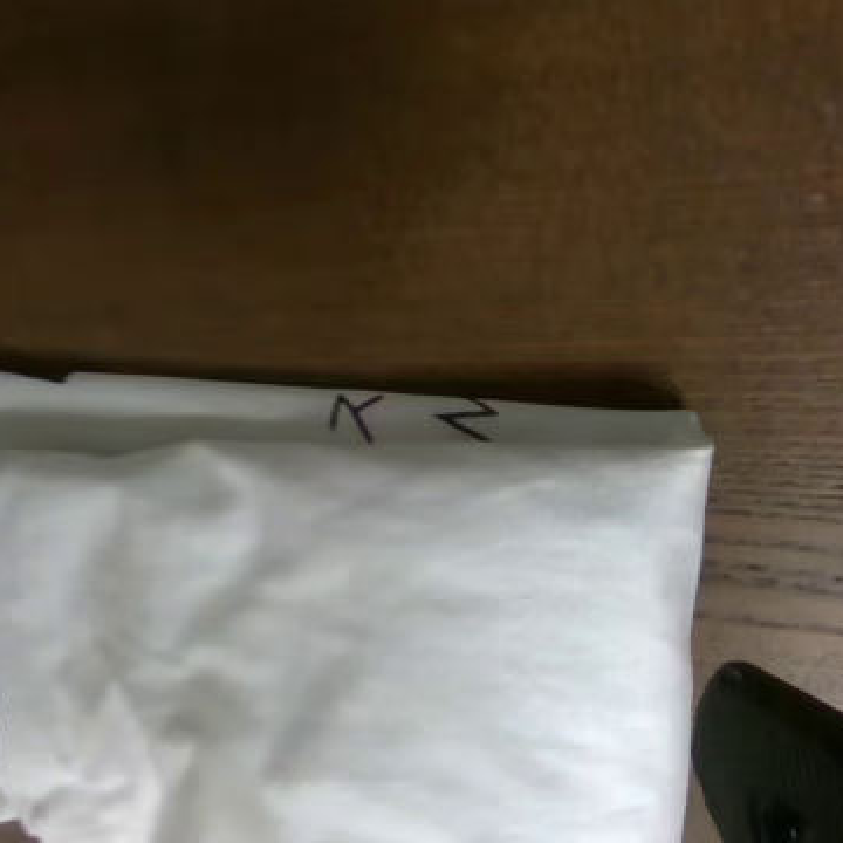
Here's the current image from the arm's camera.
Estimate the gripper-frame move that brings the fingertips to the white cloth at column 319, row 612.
Left by 6 mm, down by 51 mm, forward by 79 mm.

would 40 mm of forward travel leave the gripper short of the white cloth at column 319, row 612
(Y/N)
Y.

